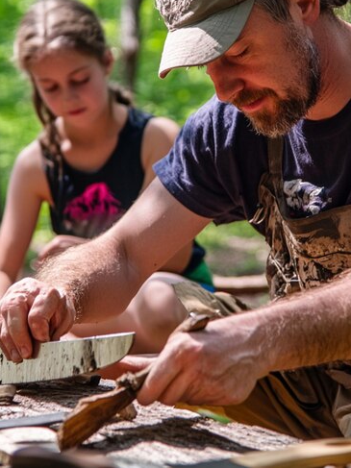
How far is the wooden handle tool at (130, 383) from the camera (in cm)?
144.0
